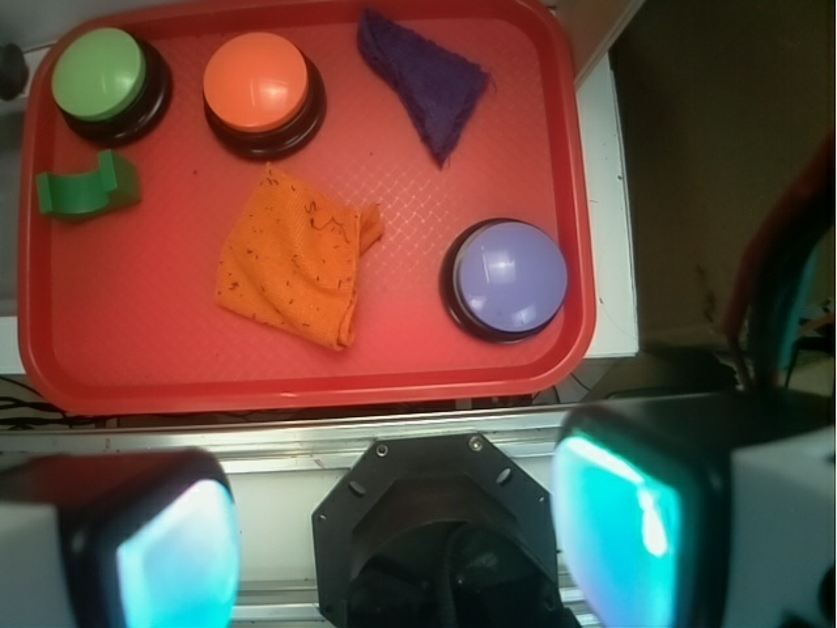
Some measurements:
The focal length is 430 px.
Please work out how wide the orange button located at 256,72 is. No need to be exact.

Something like 7 centimeters.

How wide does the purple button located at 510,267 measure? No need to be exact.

roughly 8 centimeters

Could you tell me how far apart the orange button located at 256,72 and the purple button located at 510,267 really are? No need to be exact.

I get 21 centimeters.

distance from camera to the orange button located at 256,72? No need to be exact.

27 centimeters from the camera.

